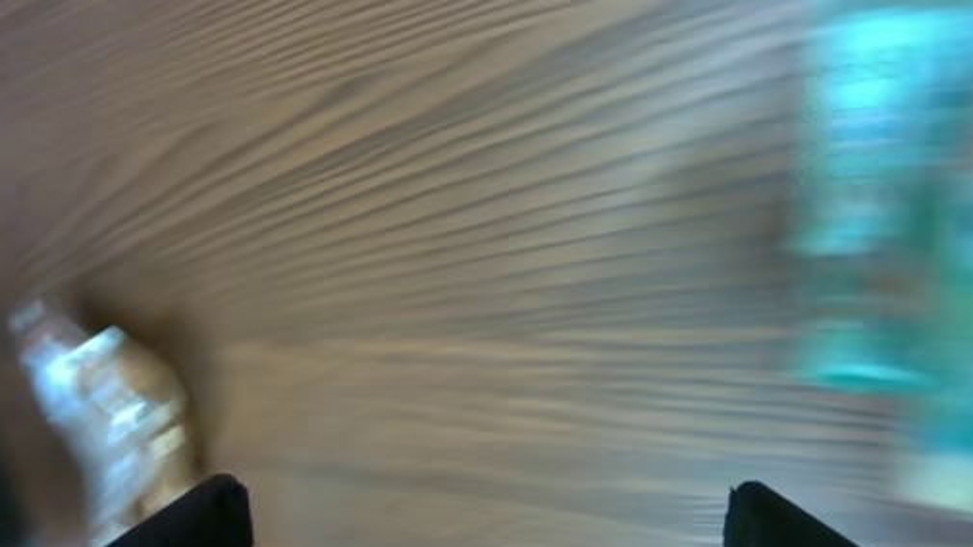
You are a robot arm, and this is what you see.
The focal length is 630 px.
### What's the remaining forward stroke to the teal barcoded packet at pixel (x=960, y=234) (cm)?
10.6 centimeters

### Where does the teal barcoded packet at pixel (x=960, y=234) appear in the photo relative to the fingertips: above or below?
above

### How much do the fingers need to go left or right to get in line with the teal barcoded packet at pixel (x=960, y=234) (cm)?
13.8 centimeters to the right

